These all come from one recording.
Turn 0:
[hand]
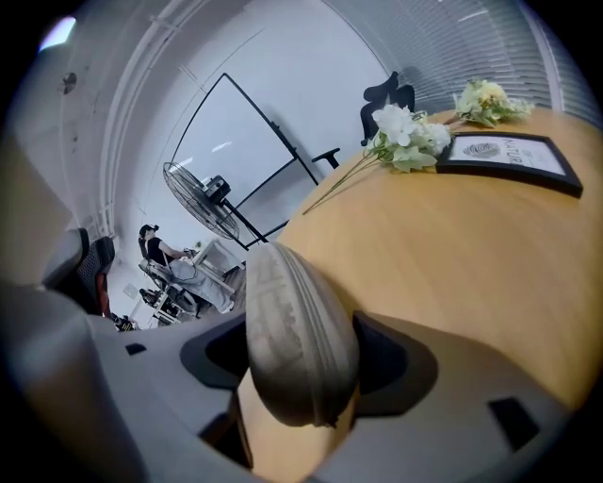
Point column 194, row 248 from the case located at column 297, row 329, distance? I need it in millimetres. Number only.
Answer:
2571
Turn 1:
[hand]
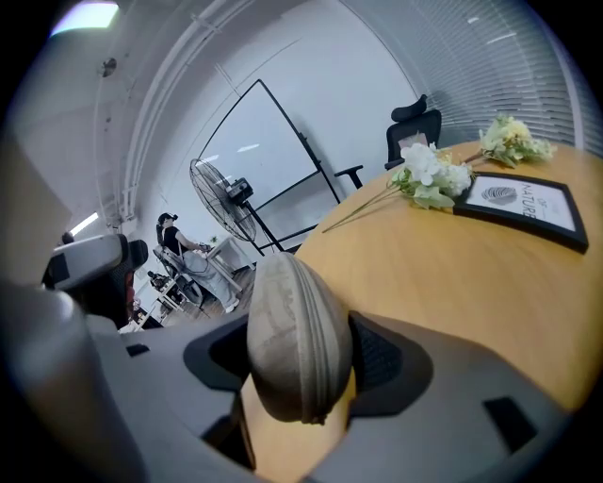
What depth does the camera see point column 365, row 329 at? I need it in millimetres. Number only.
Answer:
69
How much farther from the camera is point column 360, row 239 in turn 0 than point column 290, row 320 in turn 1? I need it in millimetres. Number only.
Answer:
101
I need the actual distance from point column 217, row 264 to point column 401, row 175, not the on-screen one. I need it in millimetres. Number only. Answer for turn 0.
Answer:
2894
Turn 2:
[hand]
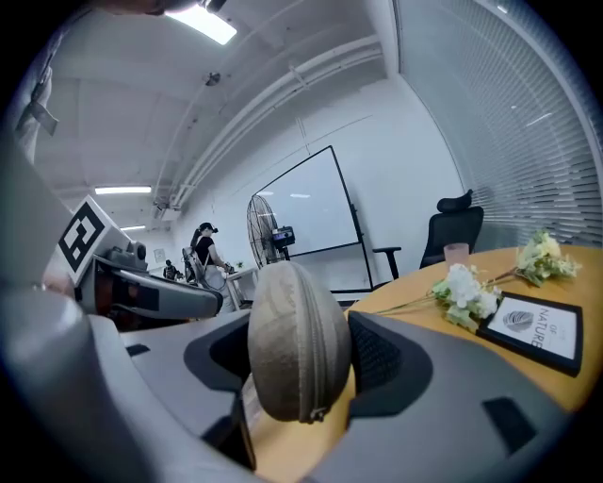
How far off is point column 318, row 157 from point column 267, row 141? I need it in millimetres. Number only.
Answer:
1263
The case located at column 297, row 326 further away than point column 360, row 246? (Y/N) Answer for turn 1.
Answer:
N
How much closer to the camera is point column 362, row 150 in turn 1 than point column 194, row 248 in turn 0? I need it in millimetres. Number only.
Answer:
823
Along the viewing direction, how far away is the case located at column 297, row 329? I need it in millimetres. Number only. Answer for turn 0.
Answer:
60
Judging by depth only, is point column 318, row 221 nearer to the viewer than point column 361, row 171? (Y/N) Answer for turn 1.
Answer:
N
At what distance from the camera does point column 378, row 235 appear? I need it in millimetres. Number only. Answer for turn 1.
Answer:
224
